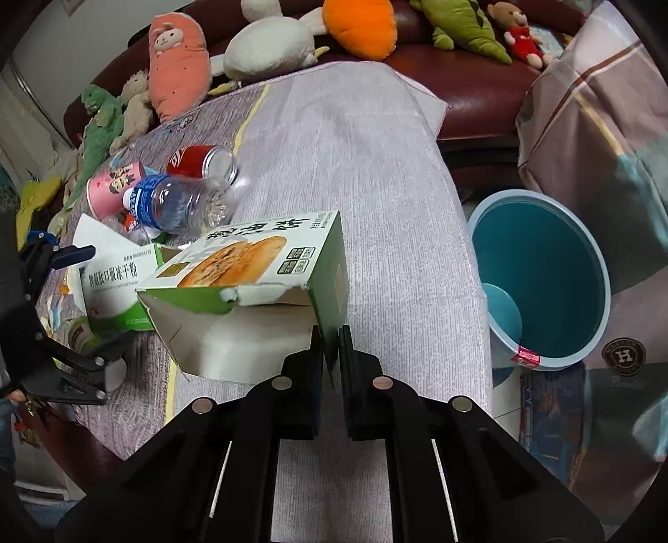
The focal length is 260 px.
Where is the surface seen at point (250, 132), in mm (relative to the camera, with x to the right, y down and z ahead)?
(-121, -207, 337)

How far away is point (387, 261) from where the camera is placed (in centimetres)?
19.9

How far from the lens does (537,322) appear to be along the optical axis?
357mm

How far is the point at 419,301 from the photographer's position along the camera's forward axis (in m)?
0.179

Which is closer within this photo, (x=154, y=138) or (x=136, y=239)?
(x=136, y=239)

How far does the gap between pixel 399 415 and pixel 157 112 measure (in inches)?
41.54

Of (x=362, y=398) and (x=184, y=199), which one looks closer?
(x=362, y=398)

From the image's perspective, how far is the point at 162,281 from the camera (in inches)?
4.09

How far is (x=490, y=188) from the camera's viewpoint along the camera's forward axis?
638mm

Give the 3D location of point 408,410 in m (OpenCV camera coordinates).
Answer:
(0.022, 0.040, 0.063)

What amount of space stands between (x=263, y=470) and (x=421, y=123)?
0.357 metres

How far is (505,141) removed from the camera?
0.463m

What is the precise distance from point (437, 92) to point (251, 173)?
47.0cm

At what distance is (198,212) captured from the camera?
222 mm

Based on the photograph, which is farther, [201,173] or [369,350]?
[201,173]

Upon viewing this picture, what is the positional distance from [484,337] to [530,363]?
0.326 ft

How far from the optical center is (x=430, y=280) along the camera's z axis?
184mm

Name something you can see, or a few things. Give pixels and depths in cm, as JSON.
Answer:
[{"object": "teal bin", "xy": [543, 251], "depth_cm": 31.2}, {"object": "green pastry box", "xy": [251, 259], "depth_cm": 10.7}]
